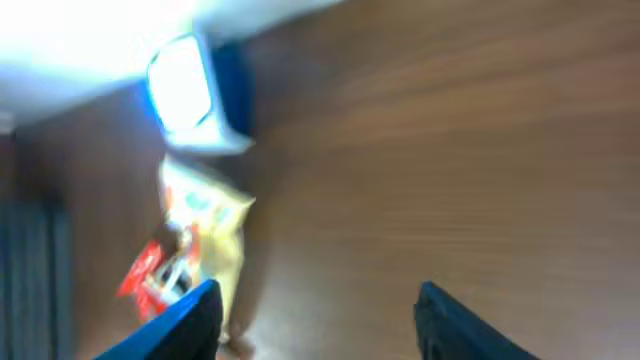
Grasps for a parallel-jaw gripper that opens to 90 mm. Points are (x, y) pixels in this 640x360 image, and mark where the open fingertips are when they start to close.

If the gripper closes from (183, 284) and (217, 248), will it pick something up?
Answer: No

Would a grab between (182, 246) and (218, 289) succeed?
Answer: Yes

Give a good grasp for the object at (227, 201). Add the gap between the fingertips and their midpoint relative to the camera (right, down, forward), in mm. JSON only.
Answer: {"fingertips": [[176, 252], [210, 287]], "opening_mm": 80, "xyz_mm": [-165, 120, 428]}

